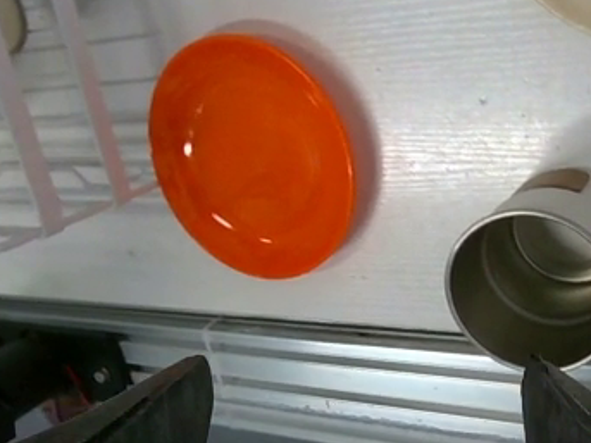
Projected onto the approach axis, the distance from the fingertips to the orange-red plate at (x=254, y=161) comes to 24.9 centimetres.
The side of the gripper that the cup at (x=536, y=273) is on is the right.
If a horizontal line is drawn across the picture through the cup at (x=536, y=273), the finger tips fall below it.
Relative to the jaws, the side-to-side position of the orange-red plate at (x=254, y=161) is 7.9 centimetres left.
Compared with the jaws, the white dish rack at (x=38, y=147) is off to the left.
